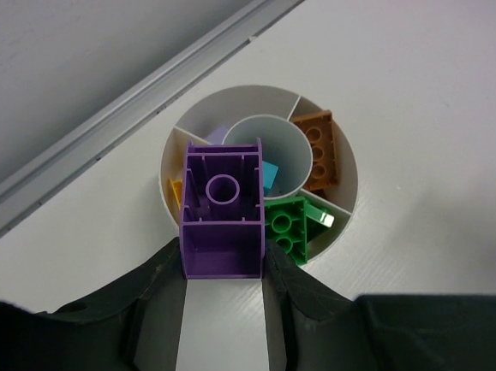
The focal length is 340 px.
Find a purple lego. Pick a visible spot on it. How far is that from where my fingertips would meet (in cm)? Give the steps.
Where the fingertips would meet: pixel (223, 246), depth ≈ 14.9 cm
Purple lego: pixel (222, 224), depth ≈ 12.6 cm
Ahead = object depth - fingertip depth = 12.6 - 14.9 = -2.3 cm
Right of the fingertips ≈ 0.0 cm
Down from the fingertips ≈ -1.1 cm
Straight-line distance = √(ahead² + right² + down²) = √((-2.3)² + 0.0² + (-1.1)²) = 2.5 cm
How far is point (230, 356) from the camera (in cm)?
29.3
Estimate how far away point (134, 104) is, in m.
0.376
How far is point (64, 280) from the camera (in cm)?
30.0
